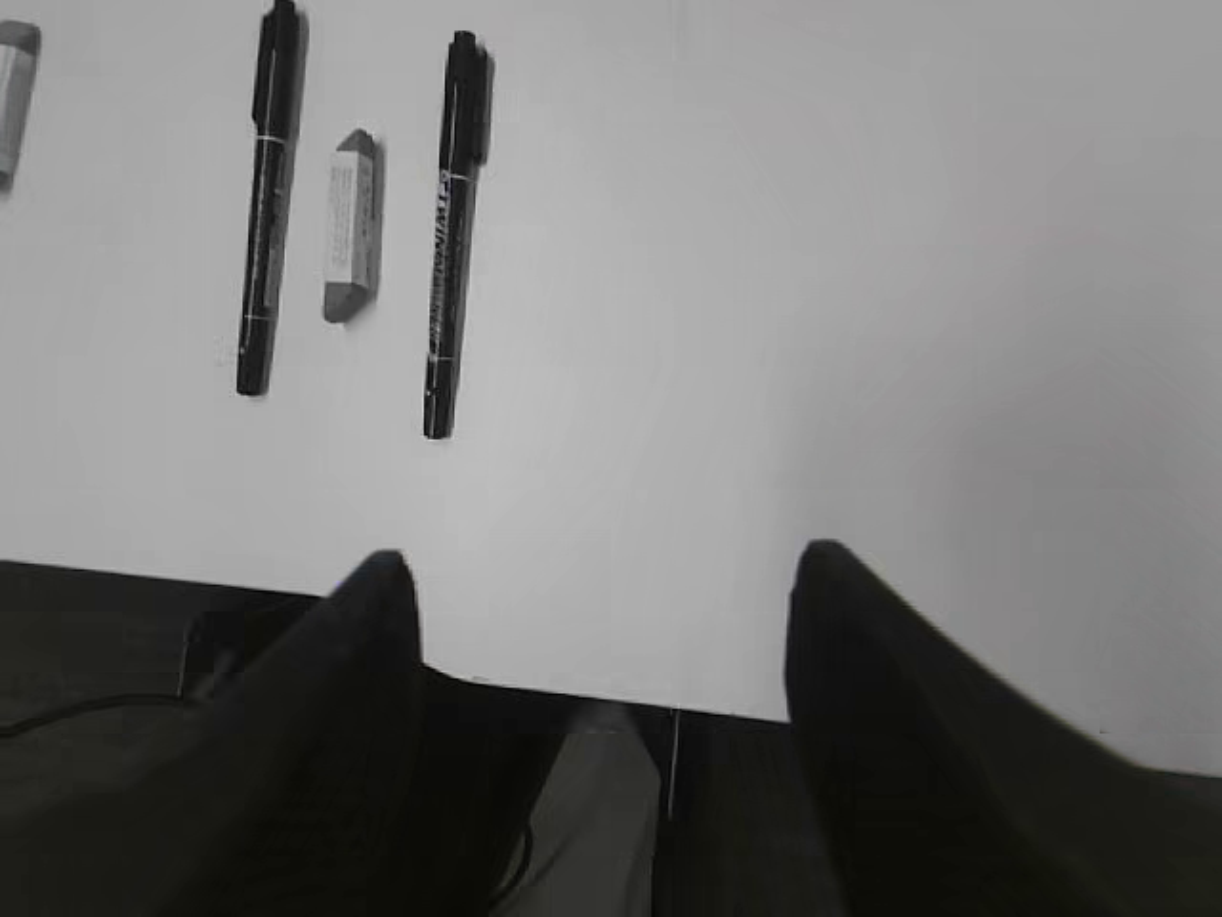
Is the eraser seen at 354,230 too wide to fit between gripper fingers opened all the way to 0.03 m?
No
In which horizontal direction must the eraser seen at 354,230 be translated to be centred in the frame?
Right
